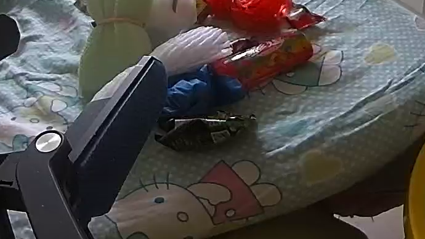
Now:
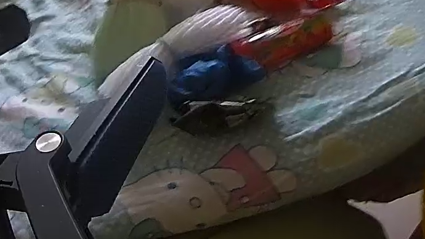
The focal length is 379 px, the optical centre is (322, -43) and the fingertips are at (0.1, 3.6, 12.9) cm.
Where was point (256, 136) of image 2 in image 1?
[239, 152]
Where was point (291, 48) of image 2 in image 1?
[272, 68]
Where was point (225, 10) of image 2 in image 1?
[207, 31]
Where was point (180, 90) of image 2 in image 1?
[165, 108]
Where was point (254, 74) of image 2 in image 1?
[236, 93]
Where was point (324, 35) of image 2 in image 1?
[304, 54]
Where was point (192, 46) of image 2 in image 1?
[176, 65]
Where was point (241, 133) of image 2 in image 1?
[225, 150]
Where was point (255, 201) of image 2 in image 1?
[241, 215]
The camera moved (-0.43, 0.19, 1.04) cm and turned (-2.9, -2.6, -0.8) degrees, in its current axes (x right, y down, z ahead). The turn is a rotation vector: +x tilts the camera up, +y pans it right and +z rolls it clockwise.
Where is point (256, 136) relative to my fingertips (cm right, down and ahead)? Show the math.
Match in image 1: (239, 152)
Lens distortion: too large to triangulate
Depth by eye ≈ 24.5 cm
Right of the camera ≈ -4.7 cm
Down from the camera ≈ 12.7 cm
From the fingertips = (right, down, depth) − fingertips = (-4.7, 12.7, 24.5) − (0.1, 3.6, 12.9) = (-4.8, 9.1, 11.6) cm
If I closed now, would that point be between the fingertips? no
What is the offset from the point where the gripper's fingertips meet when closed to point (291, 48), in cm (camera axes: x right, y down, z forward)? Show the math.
Match in image 1: (272, 68)
Lens distortion: small
With the camera's turn undone = (272, 68) rotated by (2.9, 2.6, 0.8) degrees = (289, 46)
Parallax in x = 289 − 291 = -2 px, too small to triangulate
Depth by eye ≈ 31.6 cm
Right of the camera ≈ -2.6 cm
Down from the camera ≈ 7.8 cm
From the fingertips = (right, down, depth) − fingertips = (-2.6, 7.8, 31.6) − (0.1, 3.6, 12.9) = (-2.7, 4.2, 18.7) cm
If I closed now, would that point be between the fingertips? no
